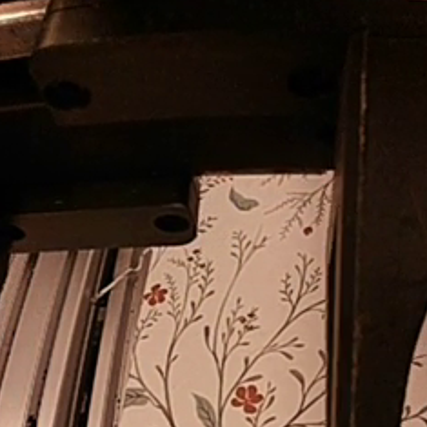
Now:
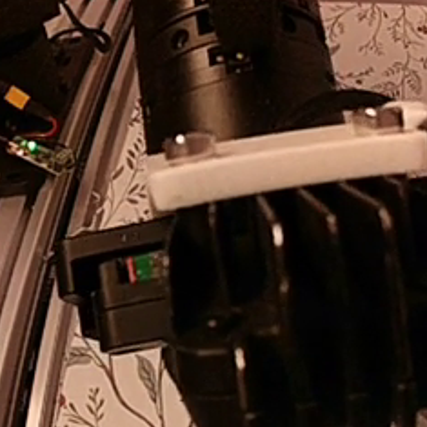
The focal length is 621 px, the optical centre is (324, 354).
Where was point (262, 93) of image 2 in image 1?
moved
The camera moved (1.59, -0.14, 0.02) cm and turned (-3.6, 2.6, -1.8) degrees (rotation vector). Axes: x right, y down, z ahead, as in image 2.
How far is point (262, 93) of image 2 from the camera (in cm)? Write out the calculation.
Match in image 1: it moved, so can't triangulate
Depth ~ 14.3 cm
